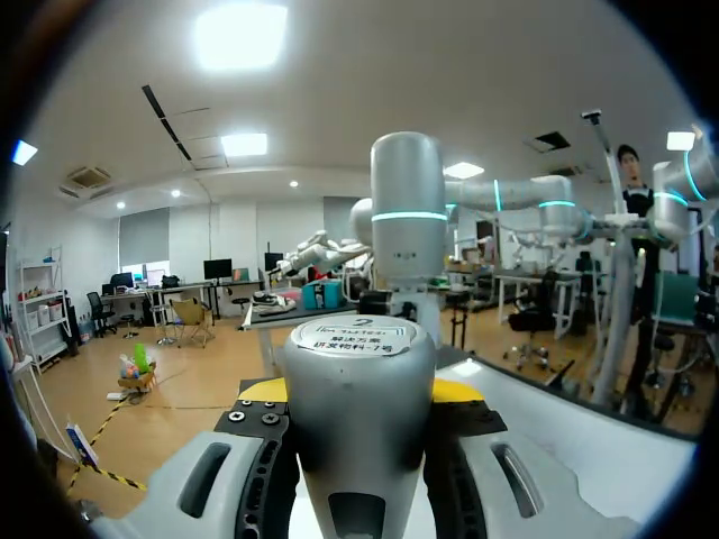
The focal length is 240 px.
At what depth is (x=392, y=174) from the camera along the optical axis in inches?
10.31

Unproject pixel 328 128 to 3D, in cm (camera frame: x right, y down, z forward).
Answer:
(-44.8, -181.1, 244.6)

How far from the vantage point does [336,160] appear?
3.43 meters

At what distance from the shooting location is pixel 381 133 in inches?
103.62

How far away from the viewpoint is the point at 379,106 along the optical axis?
6.594 feet

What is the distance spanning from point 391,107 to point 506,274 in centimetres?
274.5

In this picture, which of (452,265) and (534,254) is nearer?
(534,254)

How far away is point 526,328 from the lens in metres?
1.81

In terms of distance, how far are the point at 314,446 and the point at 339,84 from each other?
2.39 m

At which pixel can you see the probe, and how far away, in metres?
[357,393], 0.059 metres

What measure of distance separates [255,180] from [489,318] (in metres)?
4.59

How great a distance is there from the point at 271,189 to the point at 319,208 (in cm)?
121.0

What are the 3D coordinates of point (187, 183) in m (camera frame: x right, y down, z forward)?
(-3.013, -1.598, 2.942)

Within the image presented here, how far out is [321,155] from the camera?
10.535ft

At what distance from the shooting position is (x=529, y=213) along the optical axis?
3.87m

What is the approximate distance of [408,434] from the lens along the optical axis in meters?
0.06

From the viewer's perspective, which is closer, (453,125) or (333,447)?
(333,447)
